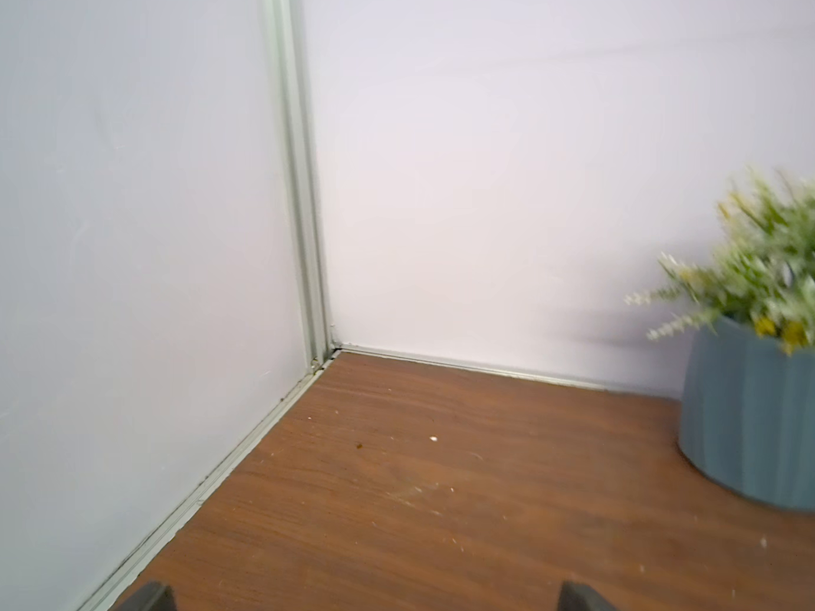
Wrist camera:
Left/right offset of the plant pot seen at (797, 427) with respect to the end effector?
right by 0.281 m
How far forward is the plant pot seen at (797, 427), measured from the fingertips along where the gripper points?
0.145 m
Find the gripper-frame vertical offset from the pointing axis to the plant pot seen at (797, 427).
down by 0.064 m
